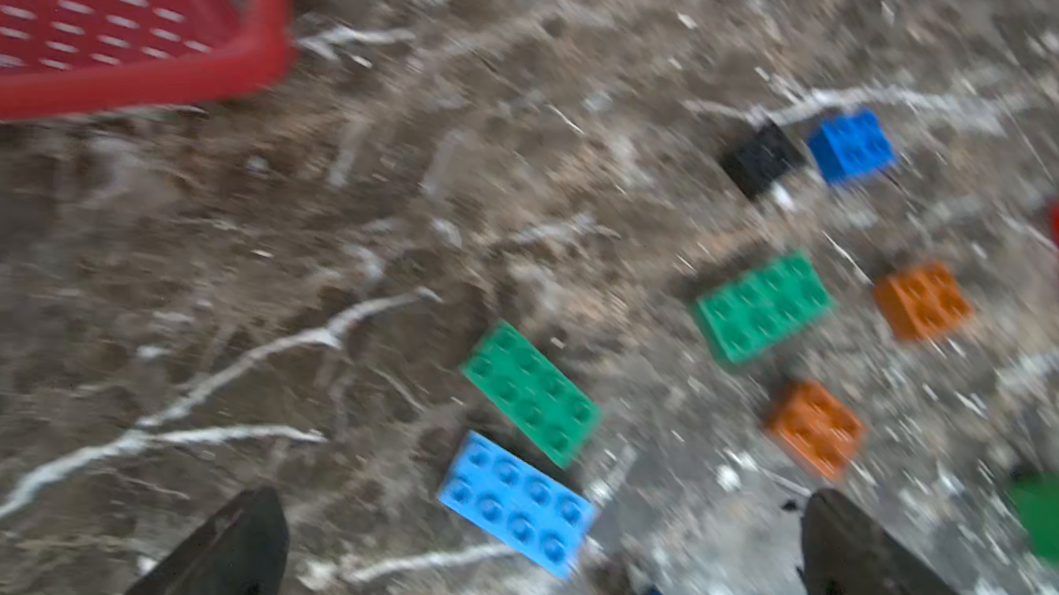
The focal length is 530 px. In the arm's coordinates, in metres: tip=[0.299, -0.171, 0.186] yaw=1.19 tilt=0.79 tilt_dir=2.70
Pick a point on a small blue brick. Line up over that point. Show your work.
Small blue brick: pixel (508, 499)
Spot straight below the gripper: (517, 444)
Gap right in the image ≈ -0.004 m
Gap up in the image ≈ -0.021 m
Image right, in the arm's axes = (cos(yaw), sin(yaw)) = (cos(1.19), sin(1.19)) = (0.372, 0.928)
Image up, in the arm's axes = (-sin(yaw), cos(yaw)) = (-0.928, 0.372)
Move = gap right × image right + gap up × image up = -0.004 × (0.372, 0.928) + (-0.021) × (-0.928, 0.372) = (0.018, -0.012) m
Goal = tip + move = (0.299, -0.171) + (0.018, -0.012) = (0.317, -0.183) m
Length of the move = √(0.018² + (-0.012)²) = 0.022 m
Lined up before the move (within 0.02 m)? 0.022 ≥ 0.02, so no
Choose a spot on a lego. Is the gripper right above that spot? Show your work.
Lego: pixel (514, 374)
Spot straight below the gripper: (517, 444)
Gap right in the image ≈ -0.002 m
Gap up in the image ≈ 0.030 m
Image right, in the arm's axes = (cos(yaw), sin(yaw)) = (cos(1.19), sin(1.19)) = (0.372, 0.928)
Image up, in the arm's axes = (-sin(yaw), cos(yaw)) = (-0.928, 0.372)
Move = gap right × image right + gap up × image up = -0.002 × (0.372, 0.928) + 0.030 × (-0.928, 0.372) = (-0.029, 0.009) m
Goal = tip + move = (0.299, -0.171) + (-0.029, 0.009) = (0.270, -0.162) m
Length of the move = √((-0.029)² + 0.009²) = 0.030 m
Lined up (within 0.02 m)? 0.030 ≥ 0.02, so no
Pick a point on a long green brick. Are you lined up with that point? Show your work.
Long green brick: pixel (777, 299)
Spot straight below the gripper: (517, 444)
Gap right in the image ≈ 0.133 m
Gap up in the image ≈ 0.065 m
Image right, in the arm's axes = (cos(yaw), sin(yaw)) = (cos(1.19), sin(1.19)) = (0.372, 0.928)
Image up, in the arm's axes = (-sin(yaw), cos(yaw)) = (-0.928, 0.372)
Move = gap right × image right + gap up × image up = 0.133 × (0.372, 0.928) + 0.065 × (-0.928, 0.372) = (-0.011, 0.148) m
Goal = tip + move = (0.299, -0.171) + (-0.011, 0.148) = (0.288, -0.023) m
Length of the move = √((-0.011)² + 0.148²) = 0.148 m
Lined up (within 0.02 m)? 0.148 ≥ 0.02, so no
